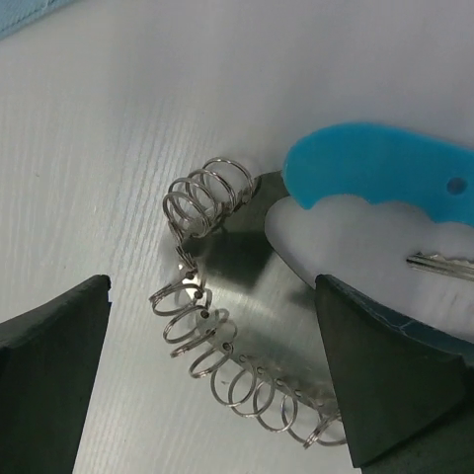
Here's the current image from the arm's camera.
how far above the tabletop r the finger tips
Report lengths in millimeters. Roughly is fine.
22
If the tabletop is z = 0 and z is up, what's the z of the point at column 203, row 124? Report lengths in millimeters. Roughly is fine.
0
